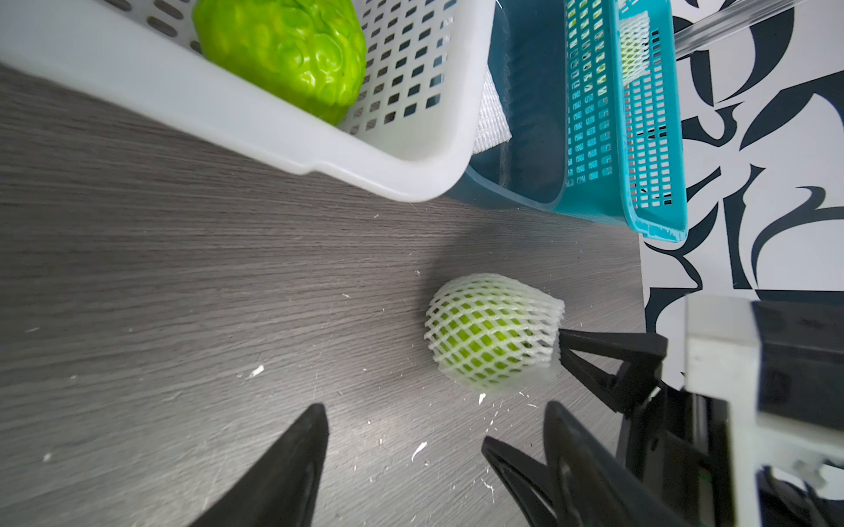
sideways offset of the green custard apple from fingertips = Left: 5.4 cm
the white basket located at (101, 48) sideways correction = Left: 6.4 cm
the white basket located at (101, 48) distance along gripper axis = 0.6 cm
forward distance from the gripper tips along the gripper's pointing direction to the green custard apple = 7.6 cm
